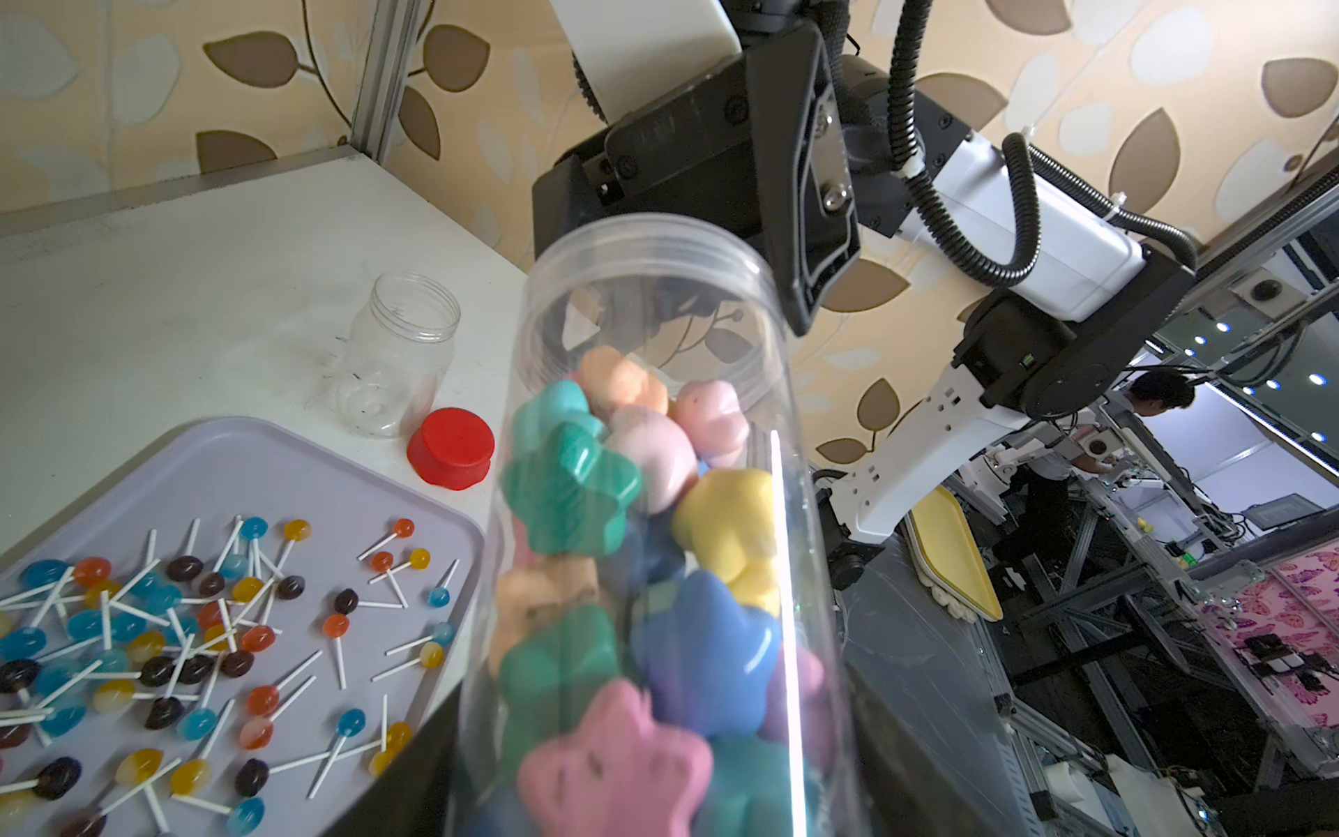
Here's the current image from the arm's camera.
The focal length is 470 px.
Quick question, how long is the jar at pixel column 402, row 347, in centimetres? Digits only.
13.8
